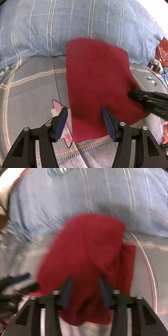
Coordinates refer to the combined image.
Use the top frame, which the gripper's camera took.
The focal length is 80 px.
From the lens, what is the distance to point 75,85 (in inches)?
5.78

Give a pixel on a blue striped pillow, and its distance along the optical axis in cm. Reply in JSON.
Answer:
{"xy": [71, 25], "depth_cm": 23.5}

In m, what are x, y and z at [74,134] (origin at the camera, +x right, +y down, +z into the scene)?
(-0.016, 0.082, 0.112)

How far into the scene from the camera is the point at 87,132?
4.47 inches

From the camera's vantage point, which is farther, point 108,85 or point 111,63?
point 111,63

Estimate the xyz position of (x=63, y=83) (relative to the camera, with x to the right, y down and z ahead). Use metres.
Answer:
(-0.053, -0.001, 0.199)

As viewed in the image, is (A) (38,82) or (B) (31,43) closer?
(A) (38,82)

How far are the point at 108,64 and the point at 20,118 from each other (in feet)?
0.769

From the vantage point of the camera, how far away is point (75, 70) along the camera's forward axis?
0.540 ft

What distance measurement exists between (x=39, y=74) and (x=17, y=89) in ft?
0.265

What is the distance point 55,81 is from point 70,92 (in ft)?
0.261

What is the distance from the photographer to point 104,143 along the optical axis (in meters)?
0.118

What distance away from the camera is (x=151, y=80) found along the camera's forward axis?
303 mm

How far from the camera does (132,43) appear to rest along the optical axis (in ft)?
1.102

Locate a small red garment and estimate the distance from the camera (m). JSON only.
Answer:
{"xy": [97, 82], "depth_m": 0.155}

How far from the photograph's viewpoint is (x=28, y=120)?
12.3 centimetres

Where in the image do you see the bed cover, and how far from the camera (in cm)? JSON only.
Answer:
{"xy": [23, 93], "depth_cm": 15.8}

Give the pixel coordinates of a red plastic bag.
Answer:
(166, 54)

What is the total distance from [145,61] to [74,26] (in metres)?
0.528

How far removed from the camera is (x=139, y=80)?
0.275 metres

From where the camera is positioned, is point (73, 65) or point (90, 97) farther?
point (73, 65)
